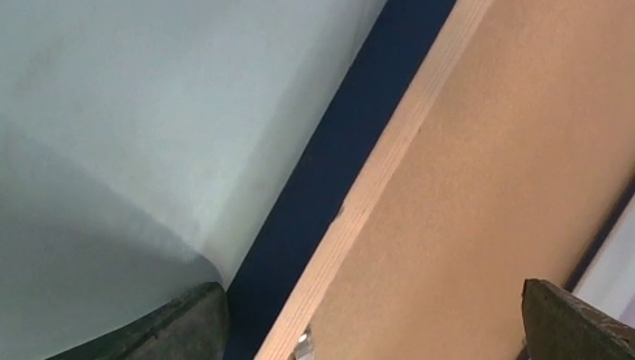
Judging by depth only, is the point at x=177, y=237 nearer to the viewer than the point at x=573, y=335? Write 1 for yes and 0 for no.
0
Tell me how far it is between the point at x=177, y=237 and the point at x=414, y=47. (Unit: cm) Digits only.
7.5
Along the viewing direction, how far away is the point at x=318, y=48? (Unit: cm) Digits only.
13.8
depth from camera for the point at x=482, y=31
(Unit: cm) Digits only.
17.2
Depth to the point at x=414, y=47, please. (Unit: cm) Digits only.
14.1
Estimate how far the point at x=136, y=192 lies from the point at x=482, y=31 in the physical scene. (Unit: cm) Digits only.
11.3
